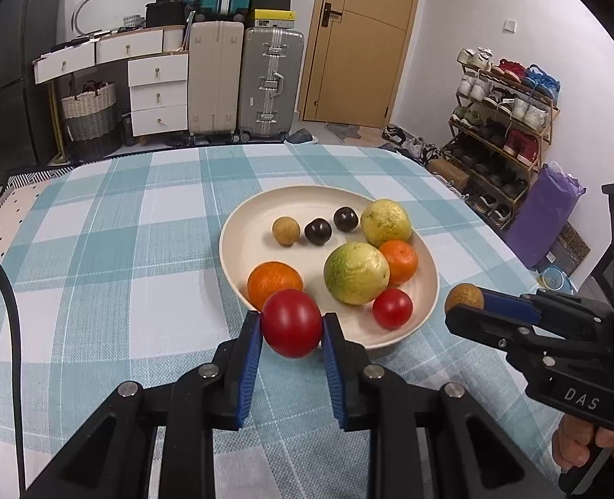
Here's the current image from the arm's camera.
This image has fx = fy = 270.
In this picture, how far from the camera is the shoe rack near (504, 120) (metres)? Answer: Approximately 1.401 metres.
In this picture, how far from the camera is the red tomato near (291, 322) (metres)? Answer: Approximately 0.122 metres.
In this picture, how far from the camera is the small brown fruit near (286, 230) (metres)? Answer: Approximately 0.288 metres.
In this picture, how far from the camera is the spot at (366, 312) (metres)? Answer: Approximately 0.253 metres.
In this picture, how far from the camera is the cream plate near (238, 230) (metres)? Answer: Approximately 0.283 metres.
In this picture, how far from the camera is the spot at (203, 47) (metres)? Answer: Approximately 1.303 metres.
